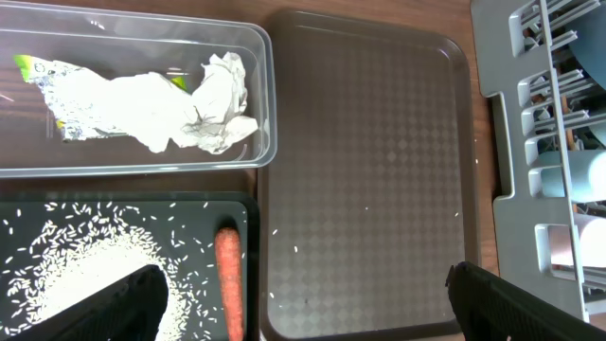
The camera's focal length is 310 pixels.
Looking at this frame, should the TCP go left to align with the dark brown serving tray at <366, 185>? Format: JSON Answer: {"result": false}
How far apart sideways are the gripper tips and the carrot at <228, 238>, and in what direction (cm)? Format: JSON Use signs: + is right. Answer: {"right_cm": -7.9}
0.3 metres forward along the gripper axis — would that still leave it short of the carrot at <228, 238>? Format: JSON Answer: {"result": false}
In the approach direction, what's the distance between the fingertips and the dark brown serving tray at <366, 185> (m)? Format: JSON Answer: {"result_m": 0.280}
